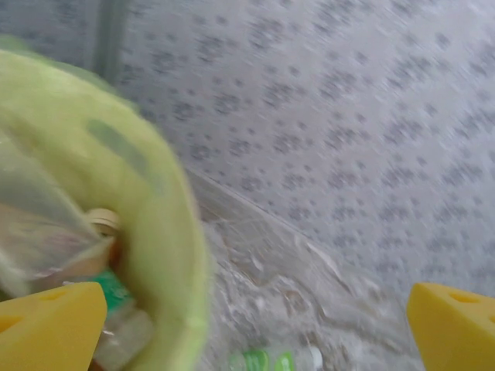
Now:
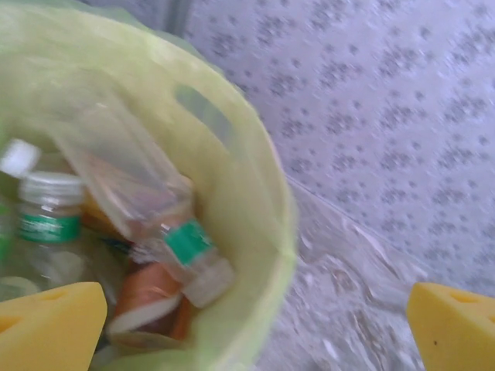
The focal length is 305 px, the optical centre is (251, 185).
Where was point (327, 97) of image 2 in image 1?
[272, 117]
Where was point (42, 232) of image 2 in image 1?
out of view
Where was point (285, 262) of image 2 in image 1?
[193, 333]
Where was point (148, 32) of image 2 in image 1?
[46, 63]
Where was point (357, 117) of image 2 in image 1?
[303, 138]
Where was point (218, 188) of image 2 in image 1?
[141, 230]
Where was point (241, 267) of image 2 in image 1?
[159, 327]
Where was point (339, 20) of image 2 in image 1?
[278, 42]
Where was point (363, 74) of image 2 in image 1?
[305, 96]
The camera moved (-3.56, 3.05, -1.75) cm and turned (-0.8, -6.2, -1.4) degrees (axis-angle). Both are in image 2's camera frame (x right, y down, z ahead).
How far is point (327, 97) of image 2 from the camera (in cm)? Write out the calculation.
Match in image 1: (272, 117)
Lens distortion: small
With the camera's turn undone = (272, 117) rotated by (0.8, 6.2, 1.4) degrees = (307, 112)
Shift in x = 307 − 327 = -20 px
Pixels from centre = 307 − 251 = 56 px
Depth = (focal length × move right − pixels from centre × move ahead) ÷ shift = (305 × (-3.56) − 56 × (-1.75)) ÷ (-20) = (-1085.8 − (-98)) ÷ (-20) = -987.8 ÷ (-20) = 49.4 cm
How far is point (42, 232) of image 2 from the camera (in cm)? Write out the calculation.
Match in image 1: out of view, so can't triangulate
Depth ≈ 22.3 cm
